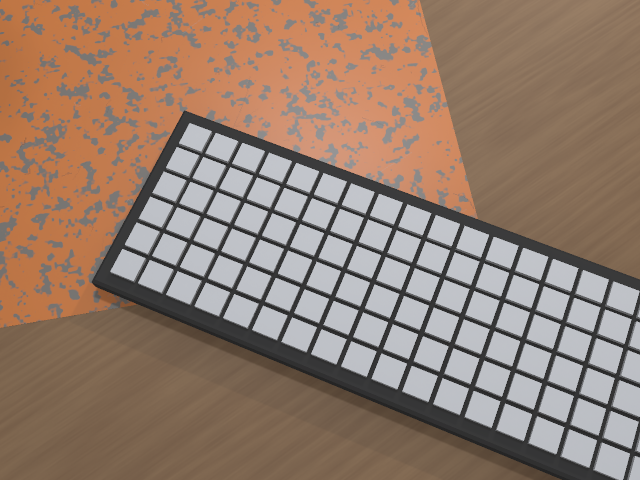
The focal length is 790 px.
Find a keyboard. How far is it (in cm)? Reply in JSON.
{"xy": [389, 299], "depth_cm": 47.5}
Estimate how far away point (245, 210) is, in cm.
49.6
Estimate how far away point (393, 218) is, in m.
0.493
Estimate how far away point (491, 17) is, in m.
0.566
